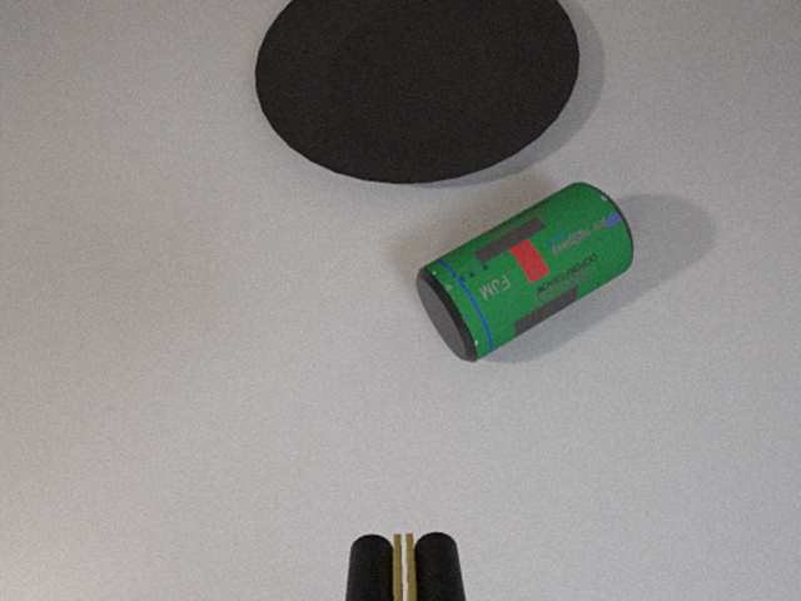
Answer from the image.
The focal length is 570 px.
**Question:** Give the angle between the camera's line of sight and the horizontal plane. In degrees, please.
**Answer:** 64 deg

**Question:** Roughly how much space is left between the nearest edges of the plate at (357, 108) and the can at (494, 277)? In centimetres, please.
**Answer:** 5.3 centimetres

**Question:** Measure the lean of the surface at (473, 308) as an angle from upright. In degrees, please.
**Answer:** 62 deg

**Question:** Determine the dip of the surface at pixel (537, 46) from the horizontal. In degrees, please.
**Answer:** 19 deg

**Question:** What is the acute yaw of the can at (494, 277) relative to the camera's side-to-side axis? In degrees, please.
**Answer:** 30 deg

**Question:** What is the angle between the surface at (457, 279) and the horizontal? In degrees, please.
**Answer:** 5 deg

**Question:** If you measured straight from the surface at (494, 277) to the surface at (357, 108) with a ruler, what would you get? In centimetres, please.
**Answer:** 22.4 centimetres

